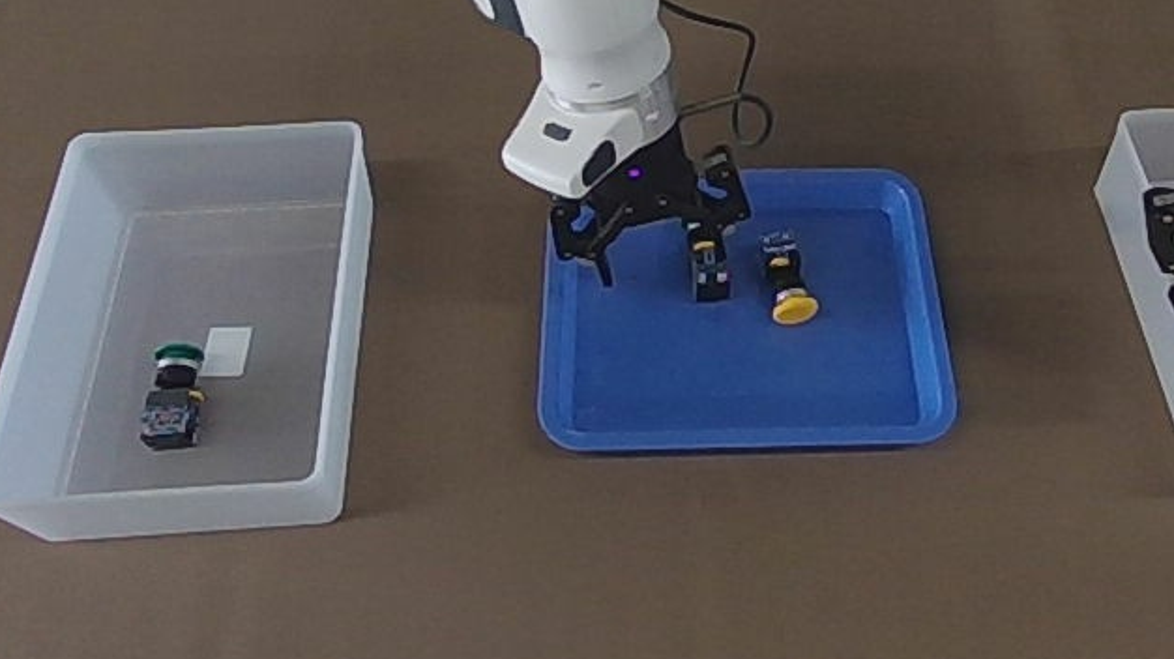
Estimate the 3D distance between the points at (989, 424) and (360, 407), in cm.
51.1
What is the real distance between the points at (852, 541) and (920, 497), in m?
0.066
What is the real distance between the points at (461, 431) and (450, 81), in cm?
37.3
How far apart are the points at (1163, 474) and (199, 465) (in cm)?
76.1
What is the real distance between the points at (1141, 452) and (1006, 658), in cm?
20.7
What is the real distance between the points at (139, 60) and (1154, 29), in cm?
103.2
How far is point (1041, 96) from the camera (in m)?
1.141
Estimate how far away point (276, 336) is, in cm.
96.5
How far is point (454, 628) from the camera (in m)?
0.834
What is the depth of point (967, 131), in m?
1.118
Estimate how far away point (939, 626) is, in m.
0.843
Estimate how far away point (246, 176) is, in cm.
105.4
